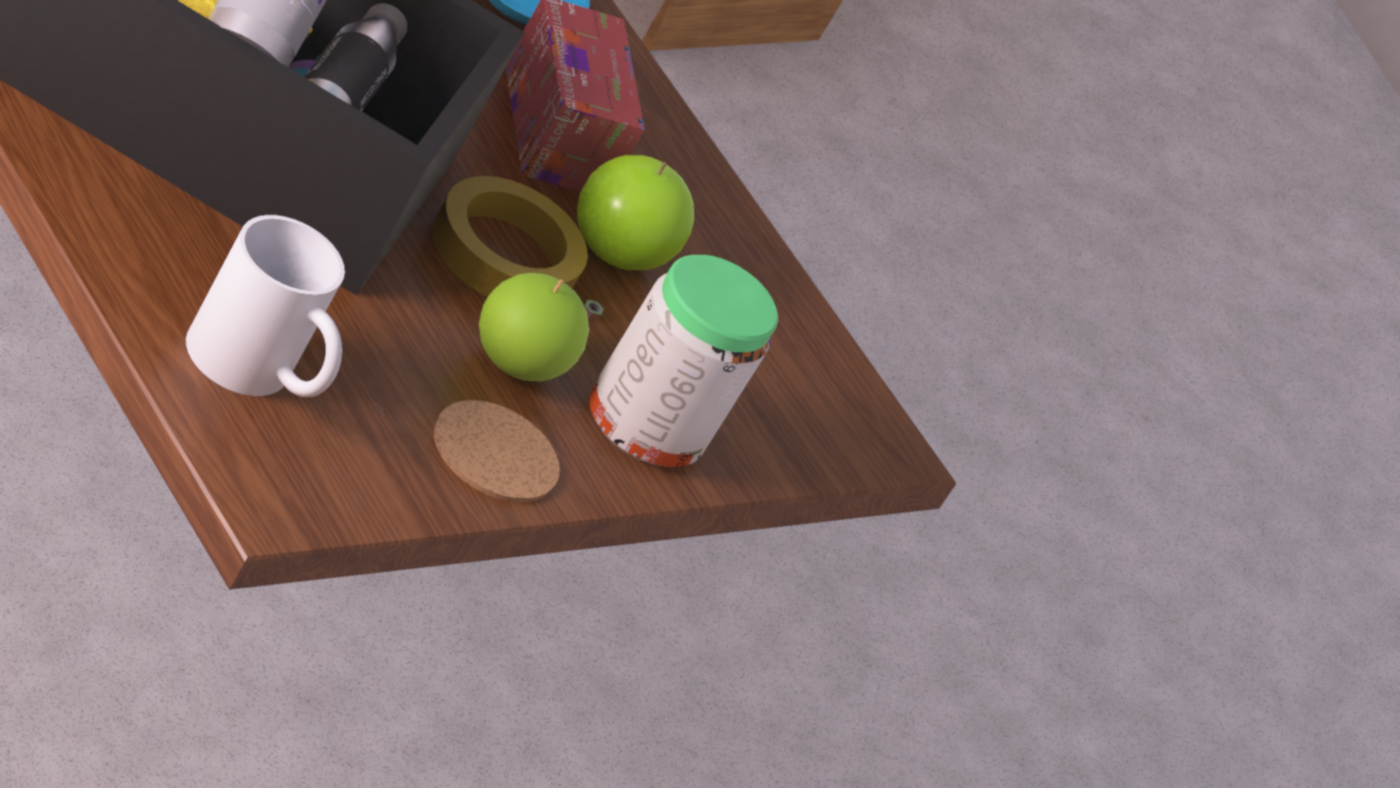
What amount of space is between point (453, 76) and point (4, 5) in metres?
0.327

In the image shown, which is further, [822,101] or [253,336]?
[822,101]

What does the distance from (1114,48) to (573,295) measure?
2.542 m

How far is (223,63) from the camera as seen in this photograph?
118.48 inches

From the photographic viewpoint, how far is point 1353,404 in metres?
5.184

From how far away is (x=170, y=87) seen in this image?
303.1cm

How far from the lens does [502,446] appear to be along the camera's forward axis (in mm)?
3020

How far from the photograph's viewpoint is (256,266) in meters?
2.893

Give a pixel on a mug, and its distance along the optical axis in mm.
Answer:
(269, 310), 2902 mm

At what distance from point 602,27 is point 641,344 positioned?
35.8cm

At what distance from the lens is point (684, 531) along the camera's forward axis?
308.4cm

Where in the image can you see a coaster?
[496,451]

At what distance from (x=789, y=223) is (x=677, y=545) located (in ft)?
1.967

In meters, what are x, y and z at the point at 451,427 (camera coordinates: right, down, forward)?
(-0.163, 0.022, 3.010)

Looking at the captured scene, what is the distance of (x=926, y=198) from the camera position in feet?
16.712

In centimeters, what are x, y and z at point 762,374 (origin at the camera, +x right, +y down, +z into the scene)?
(4.4, -1.4, 321.6)

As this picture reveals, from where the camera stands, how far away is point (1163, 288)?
5.180 m

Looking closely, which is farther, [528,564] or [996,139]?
[996,139]

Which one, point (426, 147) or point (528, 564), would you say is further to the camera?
point (528, 564)
